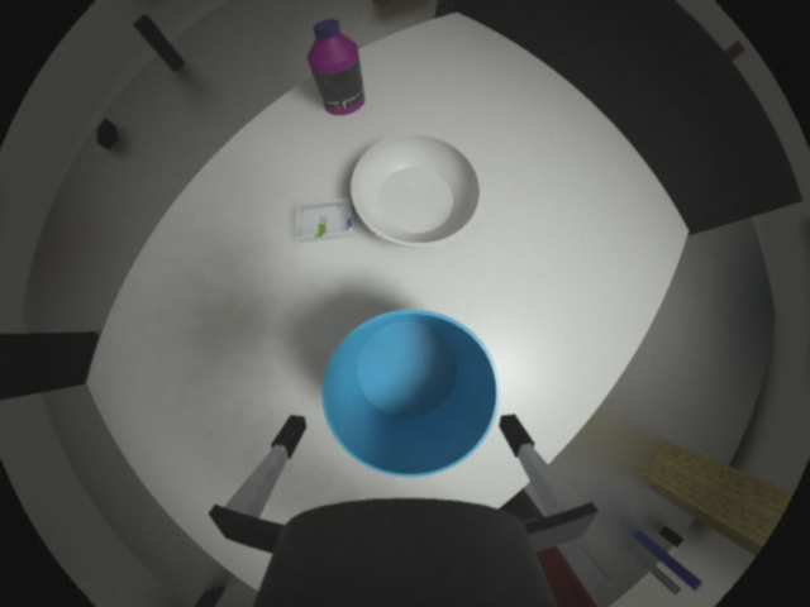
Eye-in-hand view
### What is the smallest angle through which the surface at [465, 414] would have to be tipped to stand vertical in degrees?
approx. 4 deg

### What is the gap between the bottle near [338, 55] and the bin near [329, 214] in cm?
approx. 14.9 centimeters

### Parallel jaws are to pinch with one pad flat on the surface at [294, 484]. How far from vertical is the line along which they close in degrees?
approx. 0 deg

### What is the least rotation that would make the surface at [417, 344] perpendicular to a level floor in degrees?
approx. 90 deg

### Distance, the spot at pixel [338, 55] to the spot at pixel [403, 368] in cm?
approx. 37.7 centimeters

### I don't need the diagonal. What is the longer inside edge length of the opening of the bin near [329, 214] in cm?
approx. 6.1 centimeters

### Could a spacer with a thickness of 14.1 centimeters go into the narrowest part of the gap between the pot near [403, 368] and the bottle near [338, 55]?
yes

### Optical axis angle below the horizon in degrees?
approx. 87 deg

